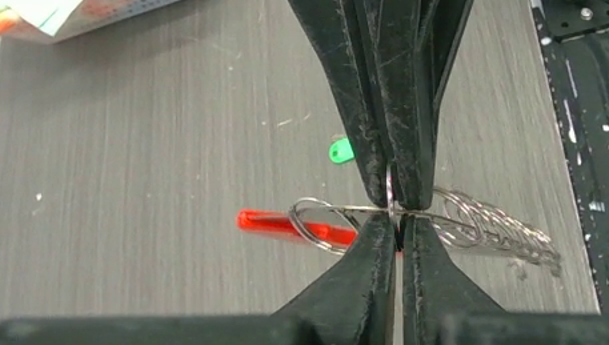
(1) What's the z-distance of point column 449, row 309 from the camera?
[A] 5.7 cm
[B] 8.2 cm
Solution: B
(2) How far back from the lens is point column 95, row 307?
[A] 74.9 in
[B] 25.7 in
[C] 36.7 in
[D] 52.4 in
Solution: B
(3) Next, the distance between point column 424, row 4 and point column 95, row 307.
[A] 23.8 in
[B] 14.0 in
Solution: A
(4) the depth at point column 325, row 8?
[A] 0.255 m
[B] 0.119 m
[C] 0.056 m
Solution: B
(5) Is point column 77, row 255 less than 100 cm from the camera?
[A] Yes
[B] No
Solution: A
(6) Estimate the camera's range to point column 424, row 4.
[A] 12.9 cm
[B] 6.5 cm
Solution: A
